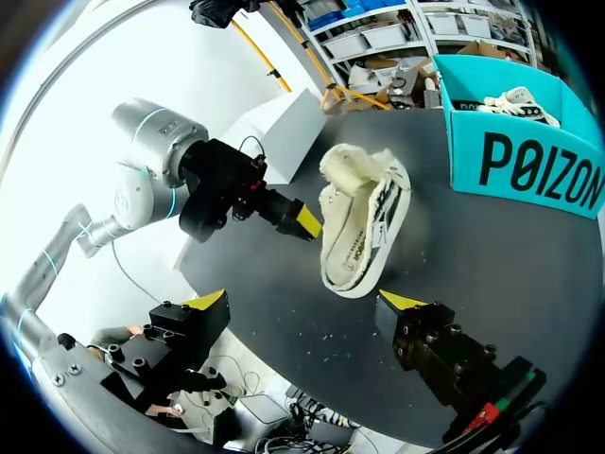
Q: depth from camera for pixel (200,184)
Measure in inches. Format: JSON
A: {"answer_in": 7}
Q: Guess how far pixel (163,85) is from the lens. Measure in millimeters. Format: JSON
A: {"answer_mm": 979}
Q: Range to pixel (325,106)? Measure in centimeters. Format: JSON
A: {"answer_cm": 205}
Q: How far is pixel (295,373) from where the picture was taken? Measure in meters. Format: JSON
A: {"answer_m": 0.25}
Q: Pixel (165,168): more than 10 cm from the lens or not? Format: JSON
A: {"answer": true}
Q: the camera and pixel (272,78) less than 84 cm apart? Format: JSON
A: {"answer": false}
